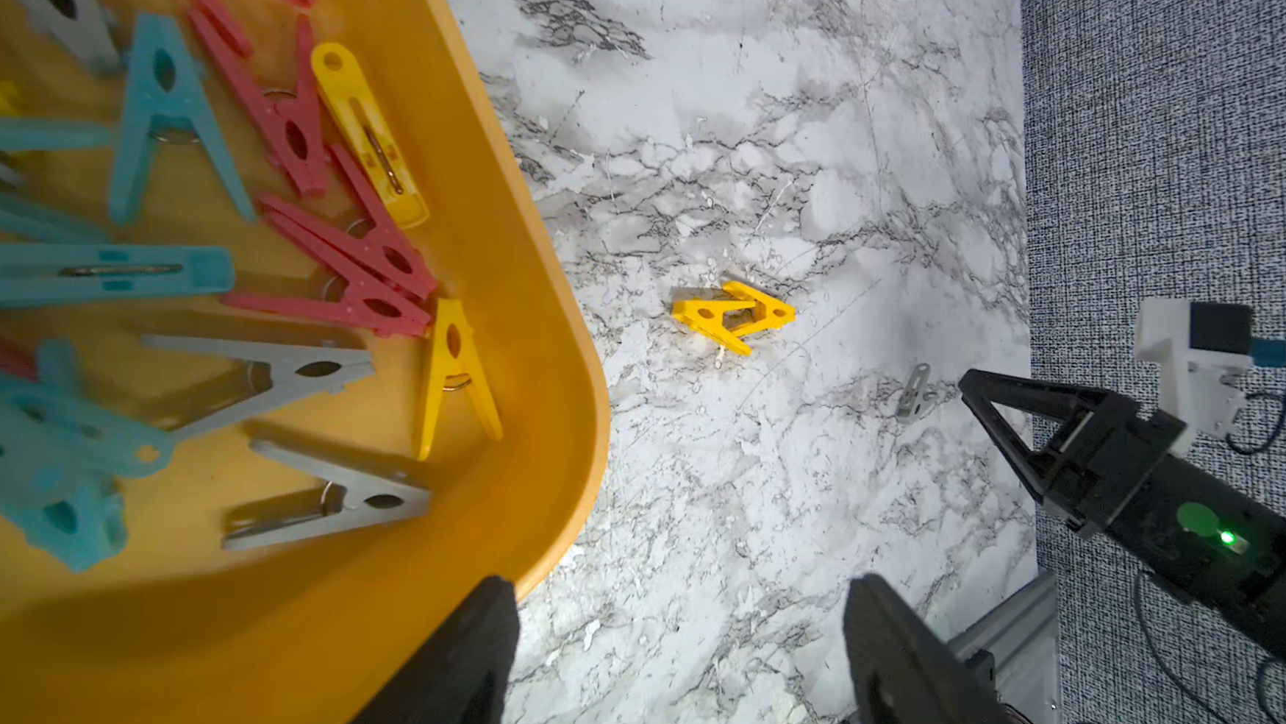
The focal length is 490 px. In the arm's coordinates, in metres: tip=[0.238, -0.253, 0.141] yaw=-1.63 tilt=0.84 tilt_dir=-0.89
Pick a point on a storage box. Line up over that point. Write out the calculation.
Storage box: at (479, 190)
Spot straight below the gripper: (476, 477)
Offset right in the picture ≈ -0.012 m
Offset up in the picture ≈ 0.091 m
Picture right, in the arm's axes = (cos(yaw), sin(yaw)) = (cos(-1.63), sin(-1.63)) = (-0.059, -0.998)
Picture up, in the arm's axes = (-sin(yaw), cos(yaw)) = (0.998, -0.059)
Move = offset right · picture right + offset up · picture up = -0.012 · (-0.059, -0.998) + 0.091 · (0.998, -0.059) = (0.092, 0.007) m
New position = tip + move = (0.238, -0.253) + (0.092, 0.007) = (0.330, -0.246) m
Distance to move = √(0.092² + 0.007²) = 0.092 m
Already lined up (within 0.02 m)? 0.092 ≥ 0.02, so no
